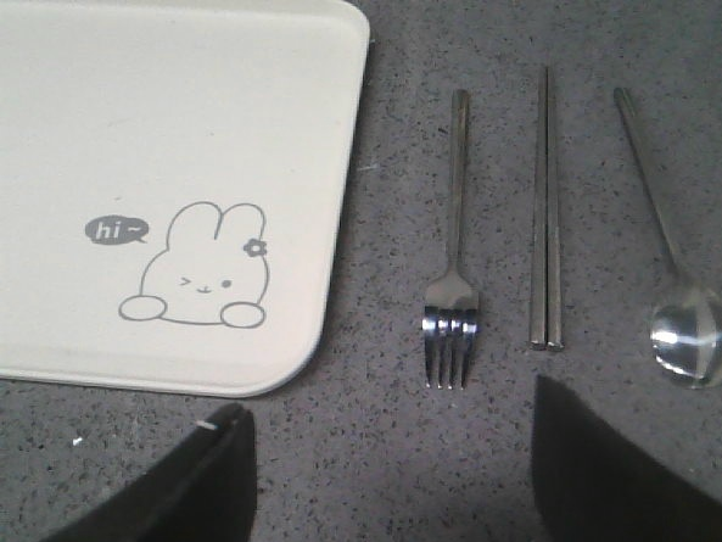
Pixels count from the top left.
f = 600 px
Operator: If a printed copy of the photo were rotated by 180 degrees twice, where would the plate near [177, 133] be, right or left?
Robot: Left.
Operator: Hooking the plate near [177, 133] and towing it rightward across the picture would take it which way, away from the centre or toward the centre?
Robot: Toward the centre.
